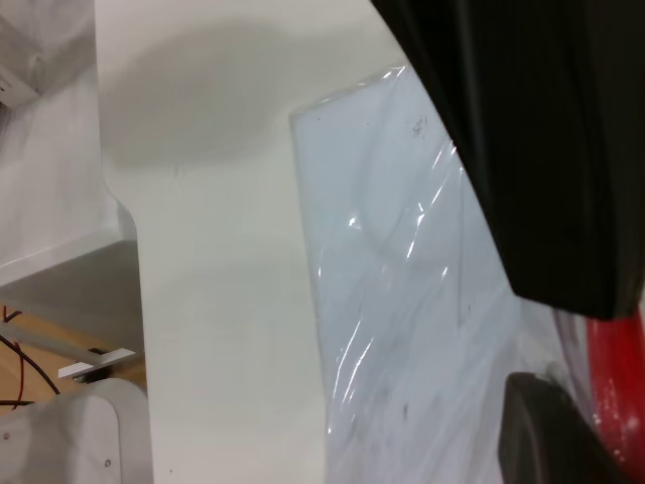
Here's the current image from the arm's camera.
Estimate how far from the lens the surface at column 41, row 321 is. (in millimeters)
Maybe 1220 millimeters.
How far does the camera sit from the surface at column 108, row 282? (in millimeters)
About 1008 millimeters from the camera.
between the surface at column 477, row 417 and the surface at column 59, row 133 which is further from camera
Looks like the surface at column 59, row 133.
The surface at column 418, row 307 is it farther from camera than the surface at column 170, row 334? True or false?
false
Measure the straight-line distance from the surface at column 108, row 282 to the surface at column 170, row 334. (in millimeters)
It comes to 684 millimeters.
